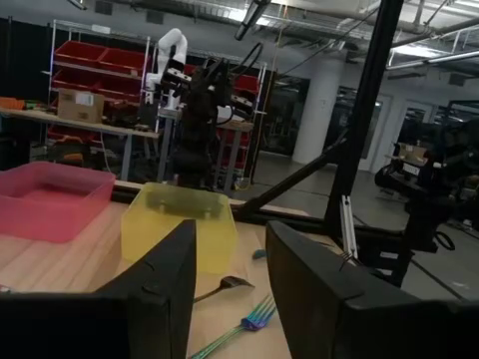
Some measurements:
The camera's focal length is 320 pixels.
- Which one, up or down in the camera frame, makes the tool point straight at the blue-handled fork?
- Down
- what's the forward distance to the blue-handled fork from the fingertips along the gripper's pointing direction
- 0.227 m
- hmm, the blue-handled fork... left of my hand or right?
- Right
